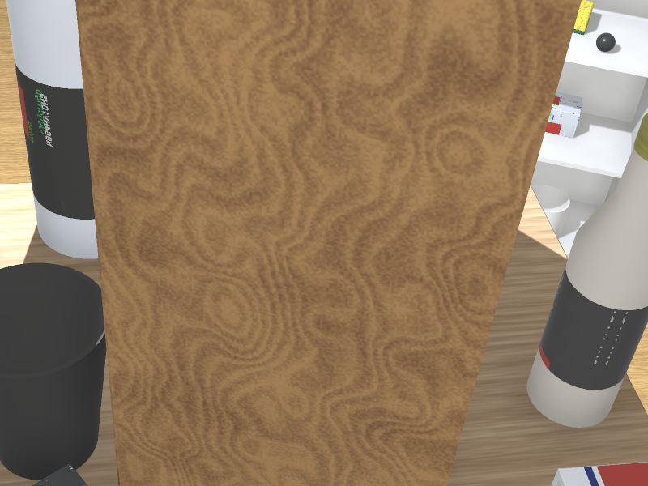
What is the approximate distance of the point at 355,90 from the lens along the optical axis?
374mm

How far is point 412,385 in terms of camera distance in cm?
46.6

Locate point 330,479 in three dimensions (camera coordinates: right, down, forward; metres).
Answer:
(0.004, 0.123, 0.529)

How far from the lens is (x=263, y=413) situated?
20.08 inches

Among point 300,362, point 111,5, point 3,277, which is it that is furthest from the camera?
point 3,277

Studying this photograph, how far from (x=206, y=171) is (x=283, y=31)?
78 mm

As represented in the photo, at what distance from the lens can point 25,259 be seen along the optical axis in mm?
774

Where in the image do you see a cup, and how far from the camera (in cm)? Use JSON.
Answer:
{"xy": [40, 341], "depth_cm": 64.3}

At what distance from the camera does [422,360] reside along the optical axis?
1.490 ft

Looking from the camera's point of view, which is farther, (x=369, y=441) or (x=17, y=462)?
(x=17, y=462)

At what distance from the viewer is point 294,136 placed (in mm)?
395

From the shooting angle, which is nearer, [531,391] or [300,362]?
[300,362]

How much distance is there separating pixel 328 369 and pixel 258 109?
142 mm

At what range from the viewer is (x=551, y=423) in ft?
2.287

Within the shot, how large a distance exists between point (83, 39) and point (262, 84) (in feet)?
0.241

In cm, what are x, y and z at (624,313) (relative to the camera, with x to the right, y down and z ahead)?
(18.4, 4.3, 62.1)

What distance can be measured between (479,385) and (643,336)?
122.8cm

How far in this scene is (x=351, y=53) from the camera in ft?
1.196
